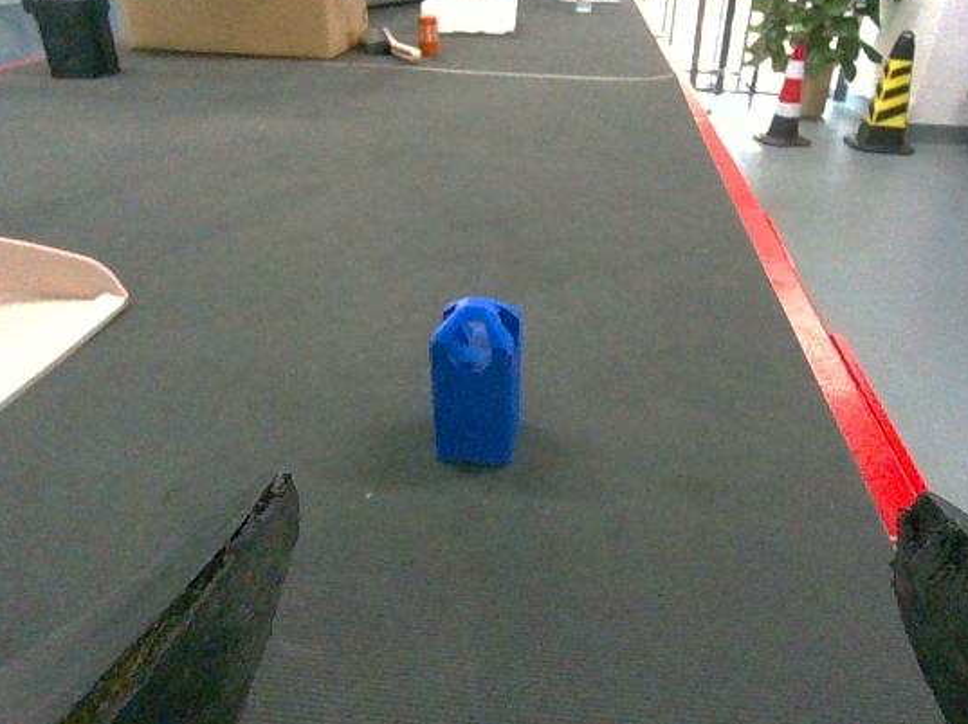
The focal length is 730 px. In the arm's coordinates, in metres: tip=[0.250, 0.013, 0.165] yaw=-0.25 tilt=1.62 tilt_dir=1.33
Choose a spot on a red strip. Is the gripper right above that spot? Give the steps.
Red strip: pixel (893, 476)
Spot straight below the gripper: below the image
Offset right in the image ≈ 0.210 m
Offset up in the image ≈ 0.259 m
Image right, in the arm's axes = (cos(yaw), sin(yaw)) = (cos(-0.25), sin(-0.25)) = (0.969, -0.247)
Image up, in the arm's axes = (-sin(yaw), cos(yaw)) = (0.247, 0.969)
Move = offset right × image right + offset up × image up = 0.210 × (0.969, -0.247) + 0.259 × (0.247, 0.969) = (0.267, 0.199) m
Goal = tip + move = (0.250, 0.013) + (0.267, 0.199) = (0.517, 0.212) m
Length of the move = √(0.267² + 0.199²) = 0.333 m
Lined up (within 0.02 m)? 0.333 ≥ 0.02, so no
